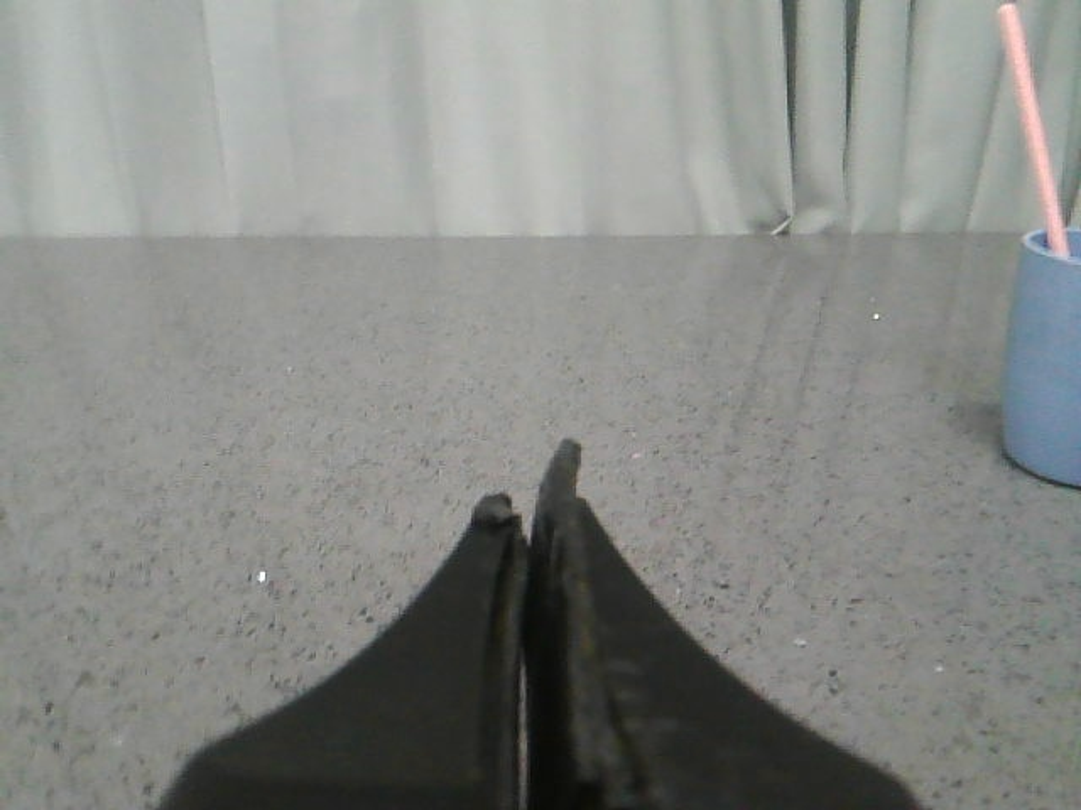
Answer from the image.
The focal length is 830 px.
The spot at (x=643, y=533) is 0.0 centimetres above the table.
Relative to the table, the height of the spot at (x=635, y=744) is 14.5 centimetres.
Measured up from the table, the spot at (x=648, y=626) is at 13.8 centimetres.
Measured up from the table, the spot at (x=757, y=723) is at 14.3 centimetres.
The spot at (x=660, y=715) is 14.4 centimetres above the table.
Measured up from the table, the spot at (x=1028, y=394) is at 3.9 centimetres.
